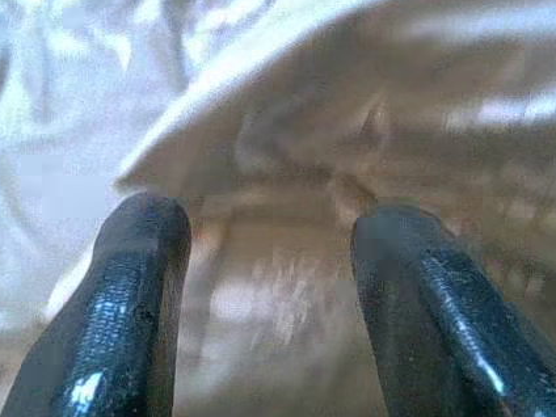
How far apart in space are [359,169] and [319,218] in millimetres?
38

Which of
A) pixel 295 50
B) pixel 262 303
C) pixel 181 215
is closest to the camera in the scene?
pixel 181 215

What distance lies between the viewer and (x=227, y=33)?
1.215ft

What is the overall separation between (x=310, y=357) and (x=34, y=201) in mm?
185

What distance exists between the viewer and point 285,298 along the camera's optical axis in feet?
0.980

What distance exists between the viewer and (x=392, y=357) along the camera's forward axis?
86 mm

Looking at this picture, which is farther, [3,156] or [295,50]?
[3,156]

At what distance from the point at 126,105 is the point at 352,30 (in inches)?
6.28

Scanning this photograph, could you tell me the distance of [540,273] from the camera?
0.951ft

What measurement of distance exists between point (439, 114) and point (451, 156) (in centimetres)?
2.3

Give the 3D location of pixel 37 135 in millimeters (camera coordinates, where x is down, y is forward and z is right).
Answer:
(-46, 323, -153)

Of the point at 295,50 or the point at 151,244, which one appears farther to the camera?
the point at 295,50

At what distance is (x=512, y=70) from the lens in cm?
25.3

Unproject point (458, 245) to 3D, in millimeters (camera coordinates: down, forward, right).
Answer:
(6, 80, 26)

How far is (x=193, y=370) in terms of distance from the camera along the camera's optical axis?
28.8cm

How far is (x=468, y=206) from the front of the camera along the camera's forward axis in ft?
0.950

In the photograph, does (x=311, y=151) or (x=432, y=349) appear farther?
(x=311, y=151)

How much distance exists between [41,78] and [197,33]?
112 millimetres

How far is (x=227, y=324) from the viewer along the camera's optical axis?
11.50 inches

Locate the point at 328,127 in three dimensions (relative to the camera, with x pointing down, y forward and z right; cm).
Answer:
(-4.4, 29.0, 2.7)

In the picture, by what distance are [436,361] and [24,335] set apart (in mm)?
264

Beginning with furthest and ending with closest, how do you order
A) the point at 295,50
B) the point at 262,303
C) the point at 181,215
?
the point at 262,303, the point at 295,50, the point at 181,215

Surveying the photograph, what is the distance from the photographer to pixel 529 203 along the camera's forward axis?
0.275m
